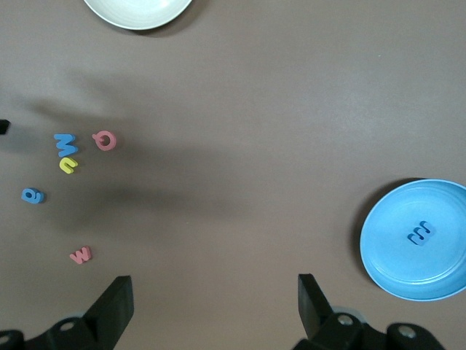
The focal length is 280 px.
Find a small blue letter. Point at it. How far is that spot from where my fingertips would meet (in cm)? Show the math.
Where the fingertips would meet: at (216, 278), depth ≈ 16.4 cm
Small blue letter: at (33, 195), depth ≈ 48.2 cm
Ahead = object depth − fingertip depth = 48.2 − 16.4 = 31.8 cm
Right of the fingertips ≈ -33.6 cm
Down from the fingertips ≈ -2.7 cm
Distance = √(ahead² + right² + down²) = √(31.8² + (-33.6)² + (-2.7)²) = 46.3 cm
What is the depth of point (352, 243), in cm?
46.2
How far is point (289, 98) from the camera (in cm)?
43.3
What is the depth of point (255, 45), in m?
0.424
